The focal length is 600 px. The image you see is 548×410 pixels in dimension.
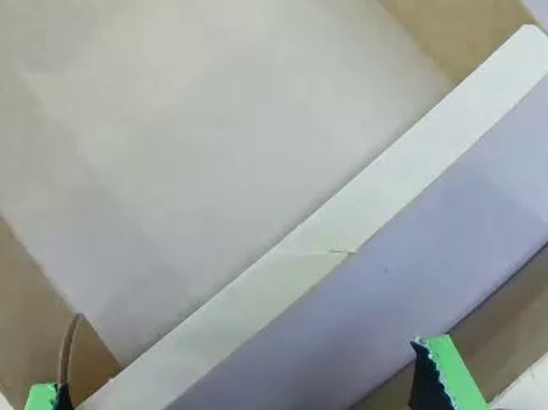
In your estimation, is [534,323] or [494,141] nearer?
[534,323]

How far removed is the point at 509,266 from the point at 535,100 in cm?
7.3

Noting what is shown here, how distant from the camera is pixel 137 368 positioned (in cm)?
14.8

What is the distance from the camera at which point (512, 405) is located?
0.144 meters

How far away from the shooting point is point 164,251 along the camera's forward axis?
23.9cm

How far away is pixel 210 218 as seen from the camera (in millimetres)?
240

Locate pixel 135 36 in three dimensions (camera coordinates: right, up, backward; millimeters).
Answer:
(-59, 73, -245)

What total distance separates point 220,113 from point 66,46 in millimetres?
76

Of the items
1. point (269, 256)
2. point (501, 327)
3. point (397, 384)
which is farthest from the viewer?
point (397, 384)

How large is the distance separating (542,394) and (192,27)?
19.4 centimetres

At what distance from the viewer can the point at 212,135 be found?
0.242m

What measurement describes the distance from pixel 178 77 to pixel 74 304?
0.344ft

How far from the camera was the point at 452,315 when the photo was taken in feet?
0.780

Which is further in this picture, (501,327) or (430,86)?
(430,86)

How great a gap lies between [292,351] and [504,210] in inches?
4.20

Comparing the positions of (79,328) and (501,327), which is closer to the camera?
(501,327)

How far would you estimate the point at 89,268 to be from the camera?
0.238 meters

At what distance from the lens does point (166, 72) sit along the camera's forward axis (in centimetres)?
24.4

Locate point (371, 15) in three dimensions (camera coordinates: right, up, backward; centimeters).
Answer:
(4.3, 8.1, -24.6)

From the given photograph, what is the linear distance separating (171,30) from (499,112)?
14.6 centimetres

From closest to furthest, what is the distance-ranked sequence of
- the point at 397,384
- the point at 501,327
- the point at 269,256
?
the point at 269,256
the point at 501,327
the point at 397,384

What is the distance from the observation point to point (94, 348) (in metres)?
0.223

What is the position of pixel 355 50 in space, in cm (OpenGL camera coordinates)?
(3.5, 6.5, -24.4)
